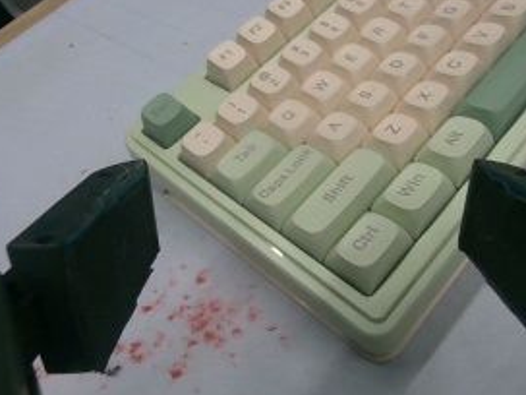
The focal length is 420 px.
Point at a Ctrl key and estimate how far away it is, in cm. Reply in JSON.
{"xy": [372, 246], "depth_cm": 12.3}
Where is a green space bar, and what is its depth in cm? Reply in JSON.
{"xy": [511, 84], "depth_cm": 14.6}
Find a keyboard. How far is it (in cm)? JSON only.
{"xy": [379, 82], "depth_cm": 16.2}
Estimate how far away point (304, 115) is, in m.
0.159
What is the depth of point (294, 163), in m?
0.148
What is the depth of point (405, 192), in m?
0.131
